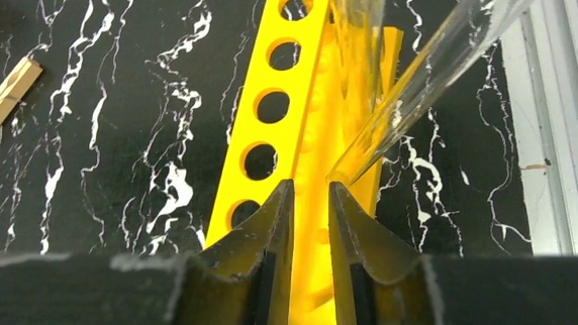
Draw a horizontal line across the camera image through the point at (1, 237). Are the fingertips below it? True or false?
False.
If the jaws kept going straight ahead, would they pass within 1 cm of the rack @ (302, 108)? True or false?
False
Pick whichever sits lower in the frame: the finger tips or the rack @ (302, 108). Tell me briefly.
The finger tips are lower in the frame.
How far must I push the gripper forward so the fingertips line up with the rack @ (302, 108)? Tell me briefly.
Estimated 7.0 cm.
